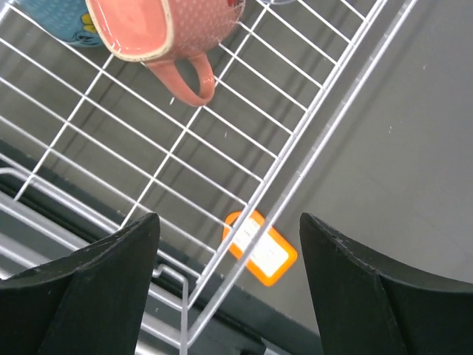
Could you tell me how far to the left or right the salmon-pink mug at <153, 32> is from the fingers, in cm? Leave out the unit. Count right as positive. -4.1
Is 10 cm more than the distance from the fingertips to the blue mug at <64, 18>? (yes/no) no
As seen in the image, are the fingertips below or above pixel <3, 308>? above
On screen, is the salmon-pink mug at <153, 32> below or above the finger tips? above
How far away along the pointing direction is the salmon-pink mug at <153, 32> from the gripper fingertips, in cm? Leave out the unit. 8.1
